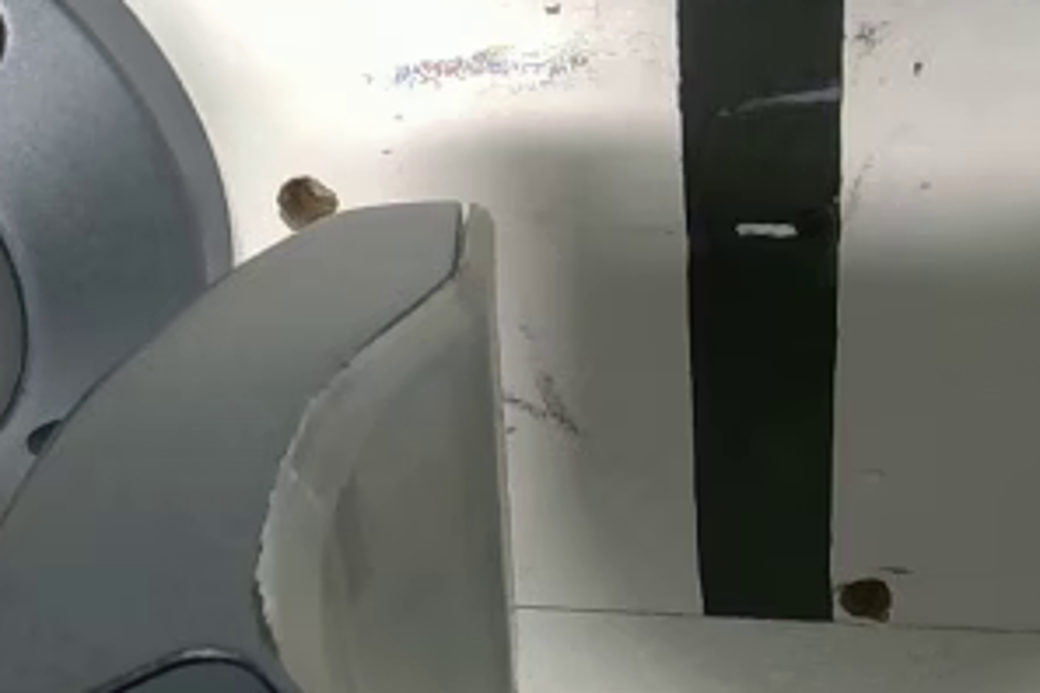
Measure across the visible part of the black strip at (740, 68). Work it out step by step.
Real size ≈ 2.0 cm
Endpoints: (678, 67), (843, 70)
Apparent size = √((843 − 678)² + (70 − 67)²) = 165 px
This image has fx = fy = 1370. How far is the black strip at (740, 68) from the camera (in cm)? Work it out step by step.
Depth = focal length × real size / apparent size = 1370 × 2.0 / 165 = 16.6 cm
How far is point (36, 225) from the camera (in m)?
0.178
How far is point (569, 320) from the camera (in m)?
0.194
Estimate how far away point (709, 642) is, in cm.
22.1
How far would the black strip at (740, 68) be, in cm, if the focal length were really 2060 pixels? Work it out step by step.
Depth = focal length × real size / apparent size = 2060 × 2.0 / 165 = 25.0 cm
